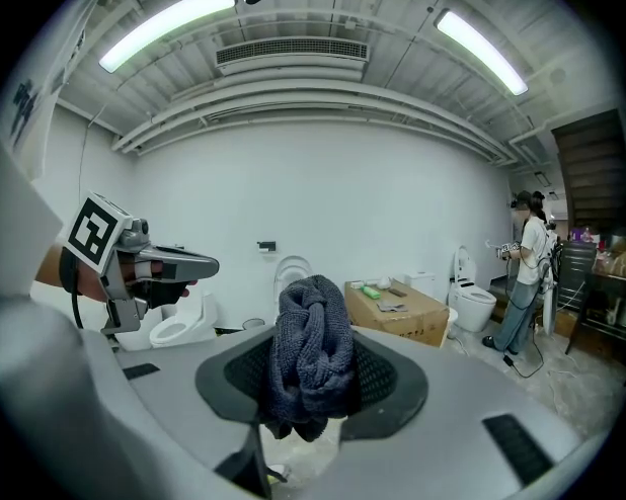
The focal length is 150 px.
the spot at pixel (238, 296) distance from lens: 5.0 ft
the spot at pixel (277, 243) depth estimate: 4.9 ft
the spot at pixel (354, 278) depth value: 5.2 ft
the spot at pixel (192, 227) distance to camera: 4.7 ft
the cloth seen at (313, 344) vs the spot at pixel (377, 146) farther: the spot at pixel (377, 146)
